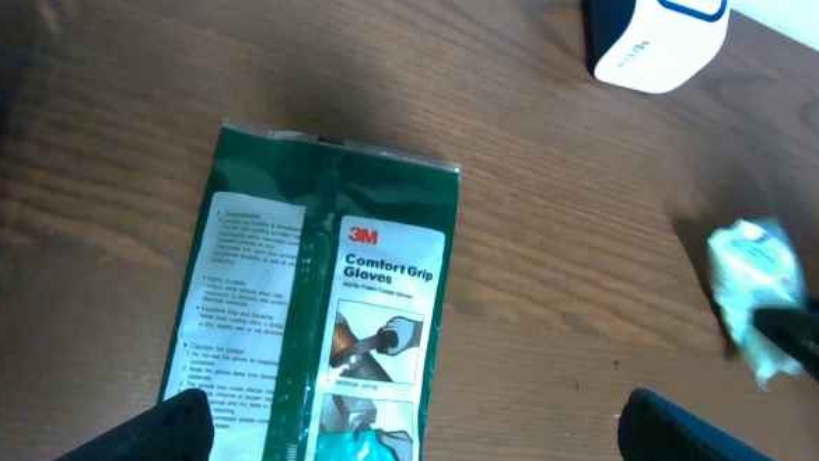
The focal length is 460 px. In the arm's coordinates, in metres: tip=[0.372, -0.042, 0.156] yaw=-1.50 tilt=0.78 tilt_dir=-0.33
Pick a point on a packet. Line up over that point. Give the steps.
Packet: pixel (307, 331)
Going straight down, the gripper lands at: (303, 386)
Offset right in the picture ≈ 0.000 m
Offset up in the picture ≈ 0.027 m
Picture right, in the arm's axes = (cos(yaw), sin(yaw)) = (cos(-1.50), sin(-1.50)) = (0.071, -0.997)
Picture up, in the arm's axes = (-sin(yaw), cos(yaw)) = (0.997, 0.071)
Move = offset right * picture right + offset up * picture up = 0.000 * (0.071, -0.997) + 0.027 * (0.997, 0.071) = (0.027, 0.002) m
Target = tip + move = (0.372, -0.042) + (0.027, 0.002) = (0.399, -0.040) m
Length of the move = sqrt(0.027^2 + 0.002^2) = 0.027 m
Lined up before moving (within 0.02 m)? 0.027 >= 0.02, so no
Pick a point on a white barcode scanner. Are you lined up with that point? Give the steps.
White barcode scanner: pixel (655, 37)
Going straight down, the gripper lands at: (303, 386)
Offset right in the picture ≈ 0.230 m
Offset up in the picture ≈ 0.246 m
Picture right, in the arm's axes = (cos(yaw), sin(yaw)) = (cos(-1.50), sin(-1.50)) = (0.071, -0.997)
Picture up, in the arm's axes = (-sin(yaw), cos(yaw)) = (0.997, 0.071)
Move = offset right * picture right + offset up * picture up = 0.230 * (0.071, -0.997) + 0.246 * (0.997, 0.071) = (0.262, -0.212) m
Target = tip + move = (0.372, -0.042) + (0.262, -0.212) = (0.634, -0.254) m
Length of the move = sqrt(0.262^2 + (-0.212)^2) = 0.337 m
Lined up (within 0.02 m)? 0.337 >= 0.02, so no
